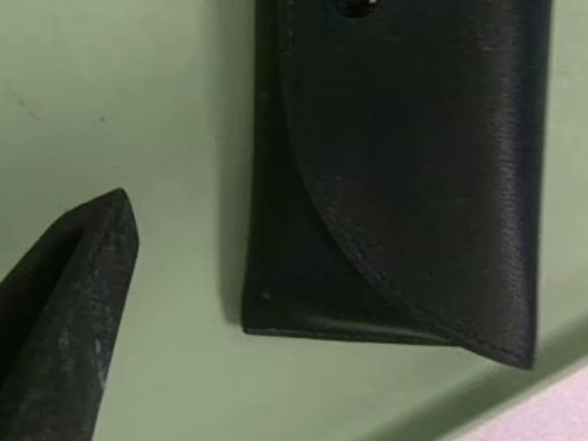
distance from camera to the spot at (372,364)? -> Looks like 24.8 cm.
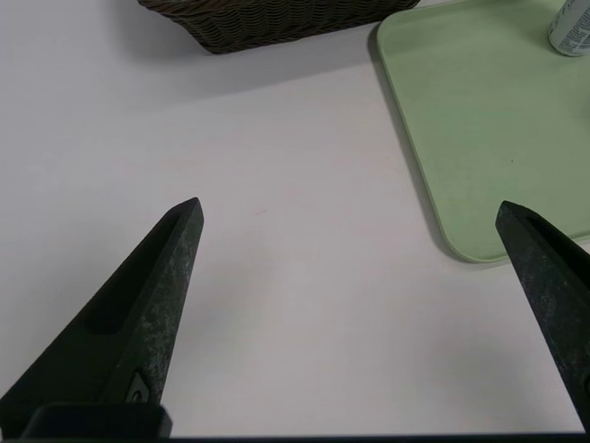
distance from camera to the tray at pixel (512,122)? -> Looks like 36.2 cm.
